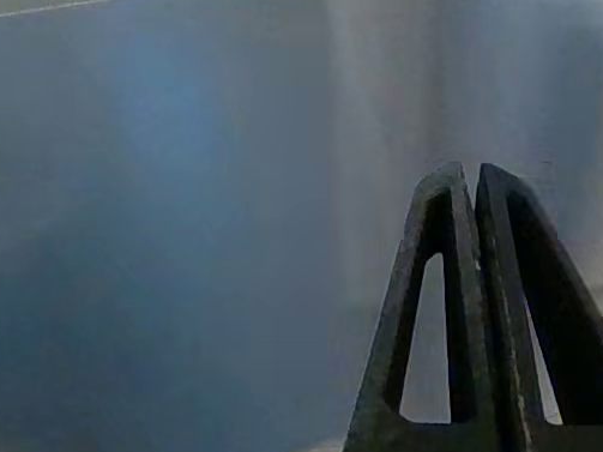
[request] From where this photo was taken, how far away is the point at 52,369?
[reply] roughly 93.2cm
[request] What's the camera's distance to the point at 246,226?
[reply] roughly 87.5cm
[request] how far is the point at 190,24 from the point at 52,369 in real life
[reply] roughly 45.0cm
[request] Estimate depth: the point at 190,24.
[reply] roughly 70.8cm
